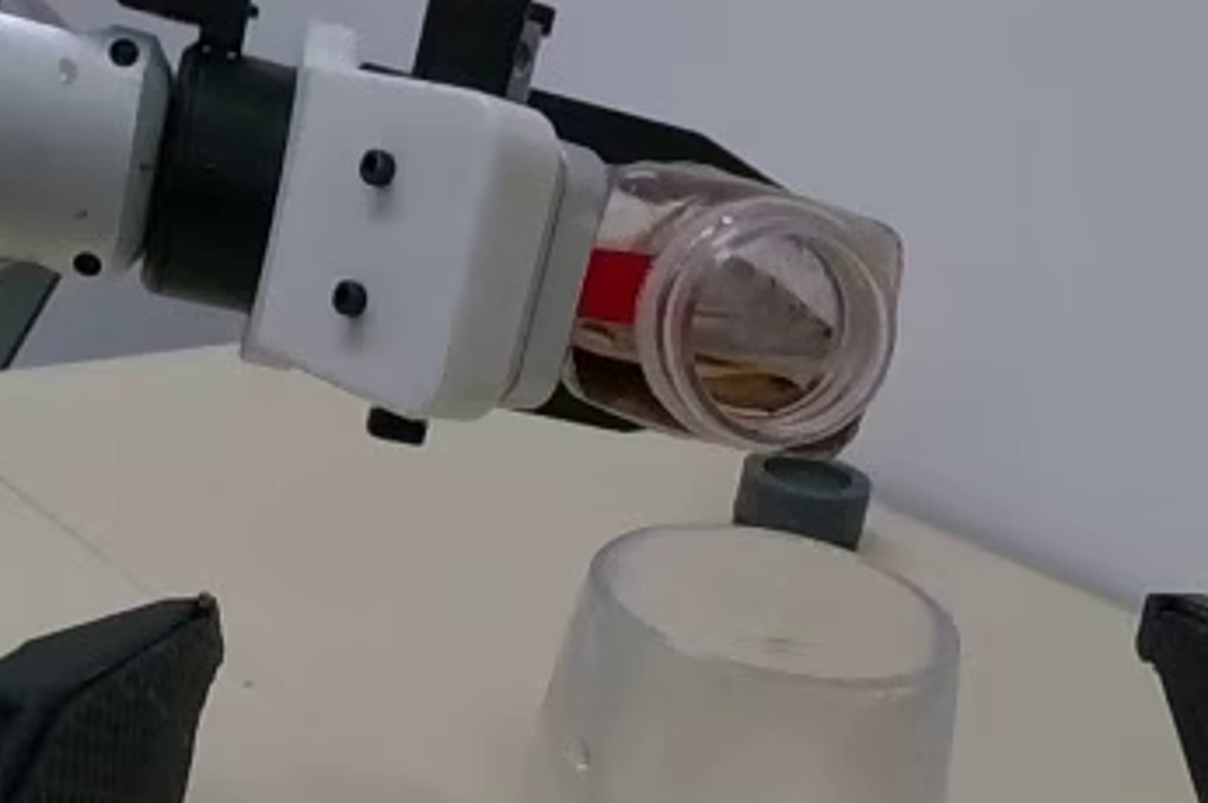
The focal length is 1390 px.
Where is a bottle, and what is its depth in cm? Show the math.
Location: (738, 305)
Endpoints: (589, 275), (891, 351)
Apparent size = sqrt((891 - 589)^2 + (351 - 275)^2) = 311 px
Actual size ≈ 4.9 cm
Depth = focal length * actual size / apparent size = 1390 * 4.9 / 311 = 21.9 cm
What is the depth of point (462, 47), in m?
0.202
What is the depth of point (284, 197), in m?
0.209
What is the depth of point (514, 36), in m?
0.204
